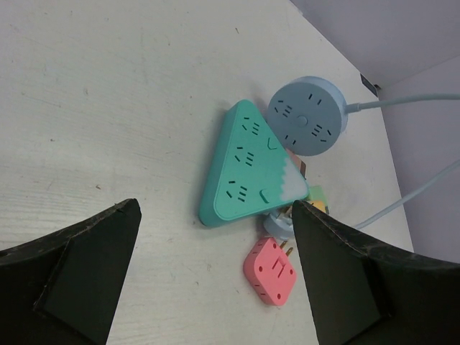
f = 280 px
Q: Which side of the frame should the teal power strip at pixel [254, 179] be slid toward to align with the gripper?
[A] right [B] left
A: B
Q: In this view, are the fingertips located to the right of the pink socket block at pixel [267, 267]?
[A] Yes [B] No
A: B
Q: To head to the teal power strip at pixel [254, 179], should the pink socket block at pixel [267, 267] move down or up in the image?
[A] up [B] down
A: A
